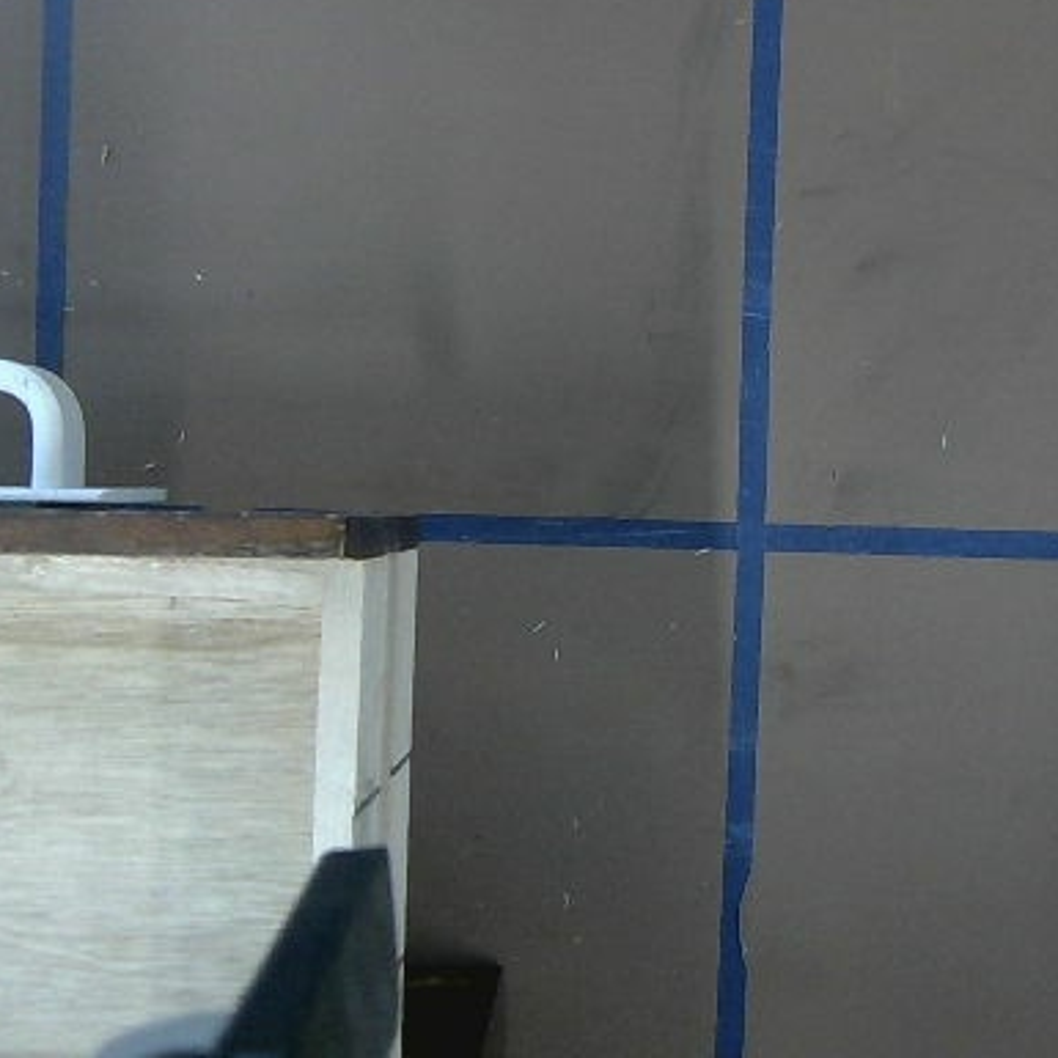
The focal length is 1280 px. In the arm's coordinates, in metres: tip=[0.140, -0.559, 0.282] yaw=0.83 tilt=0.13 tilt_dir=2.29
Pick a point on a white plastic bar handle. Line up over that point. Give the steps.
White plastic bar handle: at (59, 432)
Where the gripper would land: (711, 585)
Gap right in the image: about -0.155 m
Gap up in the image: about 0.057 m
Image right, in the arm's axes = (cos(yaw), sin(yaw)) = (cos(0.83), sin(0.83)) = (0.675, 0.738)
Image up, in the arm's axes = (-sin(yaw), cos(yaw)) = (-0.738, 0.675)
Move = gap right * image right + gap up * image up = -0.155 * (0.675, 0.738) + 0.057 * (-0.738, 0.675) = (-0.147, -0.076) m
Target = tip + move = (0.140, -0.559) + (-0.147, -0.076) = (-0.007, -0.635) m
Distance to move = sqrt((-0.147)^2 + (-0.076)^2) = 0.165 m
Lined up before moving (within 0.02 m)? 0.165 >= 0.02, so no
